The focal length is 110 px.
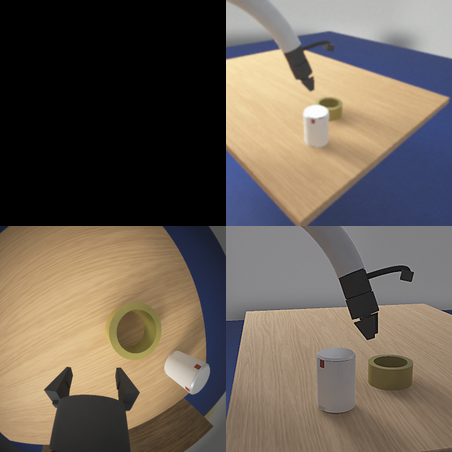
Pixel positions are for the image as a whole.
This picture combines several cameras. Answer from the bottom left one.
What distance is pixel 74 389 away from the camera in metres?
0.231

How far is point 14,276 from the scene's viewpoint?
149 millimetres

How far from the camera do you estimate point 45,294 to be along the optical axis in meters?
0.180

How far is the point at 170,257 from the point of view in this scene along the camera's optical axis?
0.217 meters

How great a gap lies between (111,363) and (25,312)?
0.226 m

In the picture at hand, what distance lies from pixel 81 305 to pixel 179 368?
25.0 cm

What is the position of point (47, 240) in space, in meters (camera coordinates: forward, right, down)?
(0.149, -0.147, -0.238)

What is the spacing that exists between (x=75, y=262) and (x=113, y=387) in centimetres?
29.9

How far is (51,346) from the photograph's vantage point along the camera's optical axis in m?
0.203

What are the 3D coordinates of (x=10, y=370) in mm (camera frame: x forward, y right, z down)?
(188, -269, 87)

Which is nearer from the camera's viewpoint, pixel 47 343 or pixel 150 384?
pixel 47 343

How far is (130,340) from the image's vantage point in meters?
0.235

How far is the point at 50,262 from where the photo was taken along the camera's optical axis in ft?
0.547

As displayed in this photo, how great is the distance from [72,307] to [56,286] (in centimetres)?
5.8

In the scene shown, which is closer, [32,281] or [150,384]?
[32,281]

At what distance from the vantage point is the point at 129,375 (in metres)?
0.252

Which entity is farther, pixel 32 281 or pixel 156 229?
pixel 156 229
